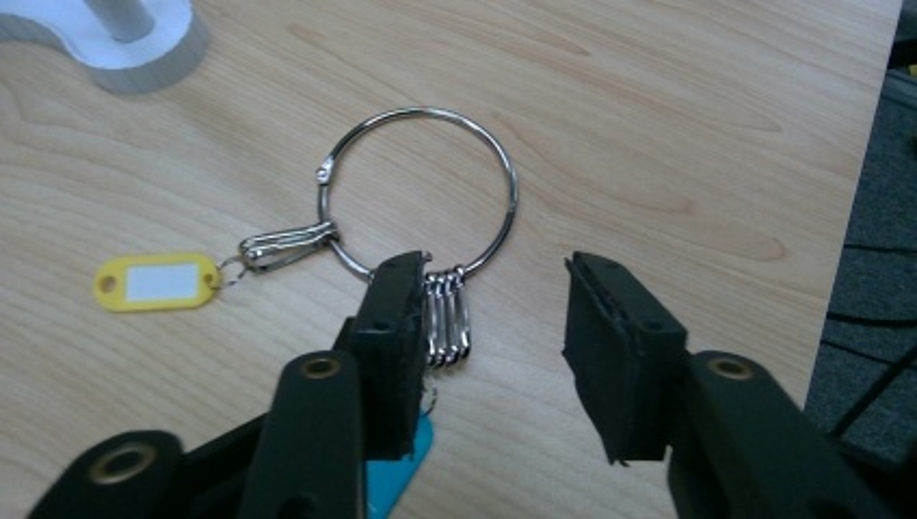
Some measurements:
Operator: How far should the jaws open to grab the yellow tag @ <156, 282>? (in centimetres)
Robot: 2.1 cm, roughly.
